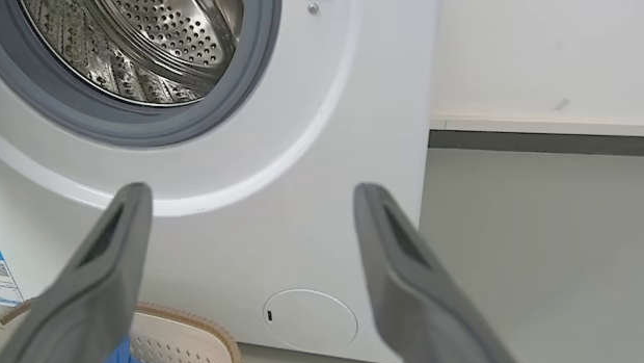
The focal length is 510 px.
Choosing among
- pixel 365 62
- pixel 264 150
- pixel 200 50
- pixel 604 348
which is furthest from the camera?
pixel 200 50

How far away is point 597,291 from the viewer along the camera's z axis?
2.621ft

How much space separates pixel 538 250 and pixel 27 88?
77.9cm

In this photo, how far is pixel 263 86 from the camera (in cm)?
48.3

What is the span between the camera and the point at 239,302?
625 millimetres

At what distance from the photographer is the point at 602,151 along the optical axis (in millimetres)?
1098

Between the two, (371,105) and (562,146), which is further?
(562,146)

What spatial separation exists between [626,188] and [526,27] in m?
0.342

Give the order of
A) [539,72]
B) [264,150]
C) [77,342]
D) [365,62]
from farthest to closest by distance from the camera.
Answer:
[539,72] → [264,150] → [365,62] → [77,342]

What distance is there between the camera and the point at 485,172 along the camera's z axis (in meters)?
1.067

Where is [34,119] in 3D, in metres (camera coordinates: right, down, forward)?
(-0.324, -0.071, 0.539)

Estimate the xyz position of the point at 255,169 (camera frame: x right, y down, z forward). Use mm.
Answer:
(-70, -13, 529)

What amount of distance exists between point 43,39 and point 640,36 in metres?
0.975

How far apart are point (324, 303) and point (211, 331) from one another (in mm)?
137

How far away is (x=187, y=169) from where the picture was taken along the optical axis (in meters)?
0.544

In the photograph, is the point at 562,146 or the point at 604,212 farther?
the point at 562,146

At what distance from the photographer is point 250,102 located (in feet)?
1.622

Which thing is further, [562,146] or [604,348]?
[562,146]

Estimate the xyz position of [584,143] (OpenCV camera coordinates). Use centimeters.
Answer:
(51.0, -7.7, 109.3)

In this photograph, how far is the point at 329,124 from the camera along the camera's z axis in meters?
0.471

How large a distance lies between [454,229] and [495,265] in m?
0.101

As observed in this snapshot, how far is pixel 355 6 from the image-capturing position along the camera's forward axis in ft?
1.385
